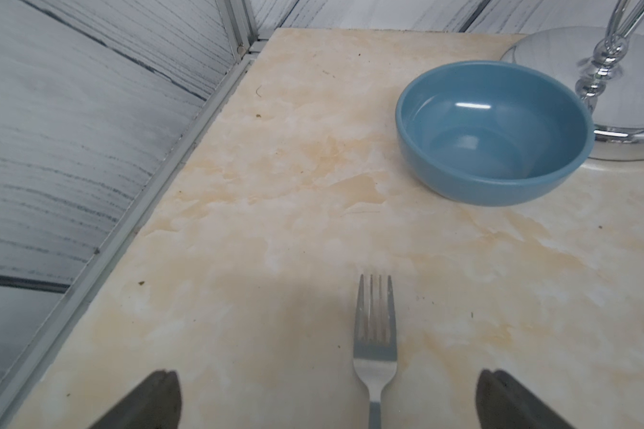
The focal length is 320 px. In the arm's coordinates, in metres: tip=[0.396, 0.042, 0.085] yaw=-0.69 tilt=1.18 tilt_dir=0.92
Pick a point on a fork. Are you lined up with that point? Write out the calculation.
Fork: pixel (373, 341)
Spot straight below the gripper: (327, 413)
Gap right in the picture ≈ 0.026 m
Gap up in the picture ≈ 0.029 m
Picture right, in the arm's axes = (cos(yaw), sin(yaw)) = (cos(-0.69), sin(-0.69)) = (0.771, -0.637)
Picture up, in the arm's axes = (-sin(yaw), cos(yaw)) = (0.637, 0.771)
Move = gap right × picture right + gap up × picture up = 0.026 × (0.771, -0.637) + 0.029 × (0.637, 0.771) = (0.039, 0.006) m
Target = tip + move = (0.396, 0.042) + (0.039, 0.006) = (0.435, 0.048) m
Distance to move = √(0.039² + 0.006²) = 0.039 m
Lined up (within 0.02 m)? 0.039 ≥ 0.02, so no
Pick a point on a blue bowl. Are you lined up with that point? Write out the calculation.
Blue bowl: pixel (494, 131)
Spot straight below the gripper: (327, 413)
Gap right in the picture ≈ 0.132 m
Gap up in the picture ≈ 0.164 m
Picture right, in the arm's axes = (cos(yaw), sin(yaw)) = (cos(-0.69), sin(-0.69)) = (0.771, -0.637)
Picture up, in the arm's axes = (-sin(yaw), cos(yaw)) = (0.637, 0.771)
Move = gap right × picture right + gap up × picture up = 0.132 × (0.771, -0.637) + 0.164 × (0.637, 0.771) = (0.206, 0.042) m
Target = tip + move = (0.396, 0.042) + (0.206, 0.042) = (0.602, 0.084) m
Distance to move = √(0.206² + 0.042²) = 0.210 m
Lined up (within 0.02 m)? 0.210 ≥ 0.02, so no
